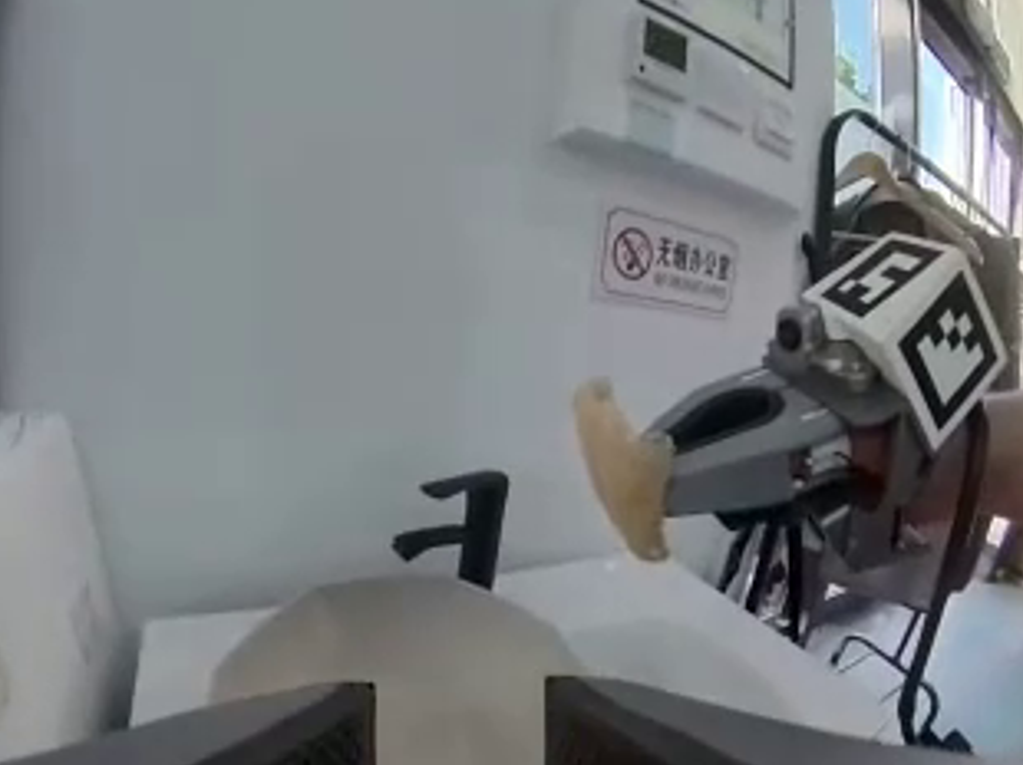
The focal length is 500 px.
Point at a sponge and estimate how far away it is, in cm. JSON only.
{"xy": [625, 469], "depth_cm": 21.4}
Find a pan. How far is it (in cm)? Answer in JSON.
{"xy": [391, 638], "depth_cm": 45.9}
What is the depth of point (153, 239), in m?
0.409
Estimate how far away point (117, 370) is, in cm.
42.6
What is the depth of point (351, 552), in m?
0.571
